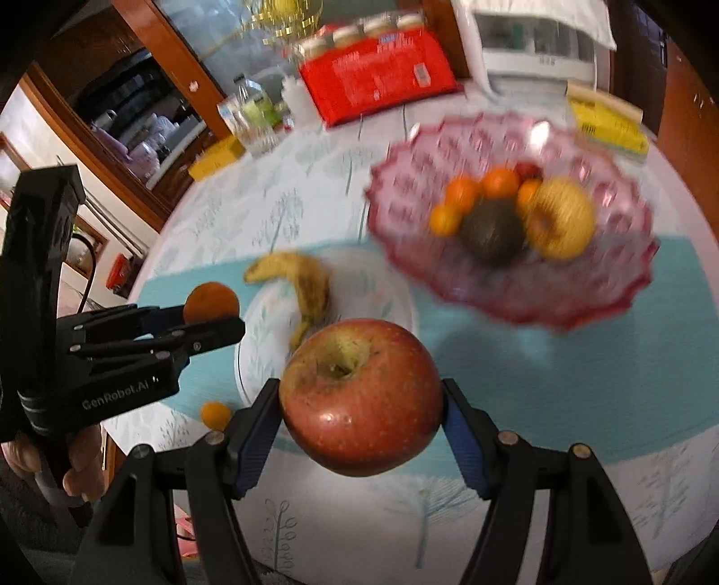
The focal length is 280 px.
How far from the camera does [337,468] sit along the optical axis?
0.288 ft

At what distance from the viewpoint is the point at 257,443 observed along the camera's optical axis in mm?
79

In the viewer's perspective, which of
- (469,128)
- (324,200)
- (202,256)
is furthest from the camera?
(202,256)

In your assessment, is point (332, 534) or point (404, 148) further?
point (404, 148)

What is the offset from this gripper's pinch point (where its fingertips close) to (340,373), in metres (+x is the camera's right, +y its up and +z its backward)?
(-0.009, 0.012, 0.028)

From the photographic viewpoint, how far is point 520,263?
0.714 feet

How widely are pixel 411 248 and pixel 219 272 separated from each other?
30.4cm

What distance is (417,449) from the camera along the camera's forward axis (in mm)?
89

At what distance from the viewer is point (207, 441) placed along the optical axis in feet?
0.23

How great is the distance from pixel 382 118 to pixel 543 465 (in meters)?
0.56

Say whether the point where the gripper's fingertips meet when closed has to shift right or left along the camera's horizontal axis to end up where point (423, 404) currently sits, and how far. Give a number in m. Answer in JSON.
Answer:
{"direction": "right", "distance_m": 0.020}

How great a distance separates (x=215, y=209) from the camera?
0.48 metres

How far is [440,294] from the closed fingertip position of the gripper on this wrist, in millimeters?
75

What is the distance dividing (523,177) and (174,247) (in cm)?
63.8

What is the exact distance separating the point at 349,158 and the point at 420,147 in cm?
16.8

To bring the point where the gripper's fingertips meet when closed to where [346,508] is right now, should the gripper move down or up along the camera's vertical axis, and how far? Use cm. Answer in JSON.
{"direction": "down", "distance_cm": 12.6}

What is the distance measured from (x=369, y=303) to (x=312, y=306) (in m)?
0.05

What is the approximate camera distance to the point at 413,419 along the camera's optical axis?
8.5 cm

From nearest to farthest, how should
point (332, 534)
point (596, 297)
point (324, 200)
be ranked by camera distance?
point (596, 297) → point (332, 534) → point (324, 200)

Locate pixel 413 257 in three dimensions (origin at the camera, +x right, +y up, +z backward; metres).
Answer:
(0.038, 0.037, -0.192)

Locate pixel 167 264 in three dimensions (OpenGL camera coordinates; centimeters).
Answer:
(-40.6, 9.4, -47.0)

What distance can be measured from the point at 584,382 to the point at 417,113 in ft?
1.62

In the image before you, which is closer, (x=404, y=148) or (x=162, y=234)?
(x=404, y=148)

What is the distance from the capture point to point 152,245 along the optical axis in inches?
50.11

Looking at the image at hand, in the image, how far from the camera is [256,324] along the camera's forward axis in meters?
0.30

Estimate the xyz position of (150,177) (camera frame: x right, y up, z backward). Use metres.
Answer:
(-1.164, 0.732, -1.057)

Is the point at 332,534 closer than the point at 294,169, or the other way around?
the point at 332,534
